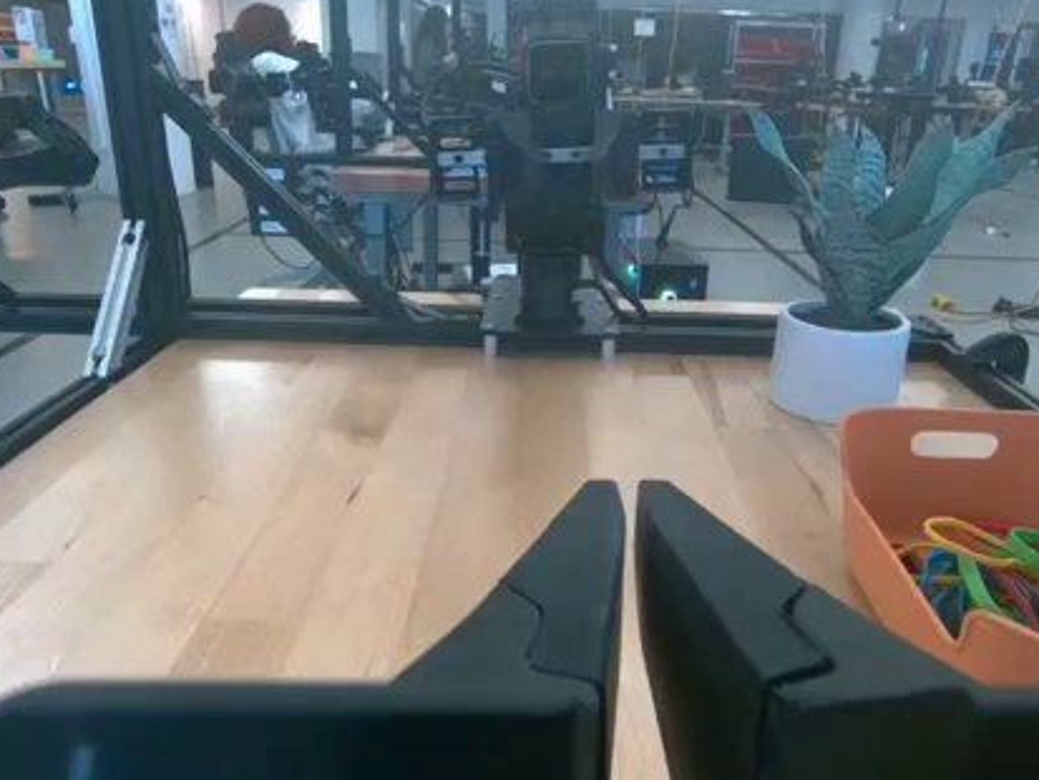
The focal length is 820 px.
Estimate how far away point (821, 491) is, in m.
0.52
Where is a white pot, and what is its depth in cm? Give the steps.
Position in the image: (836, 366)
Opposite edges: (773, 359), (903, 367)
Size in the image = √((903 - 773)² + (367 - 359)²) = 130 px
Physical size ≈ 9.5 cm
Distance = focal length · physical size / size in the image = 820 · 9.5 / 130 = 59.9 cm
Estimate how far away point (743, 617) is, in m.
0.07
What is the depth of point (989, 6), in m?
3.38
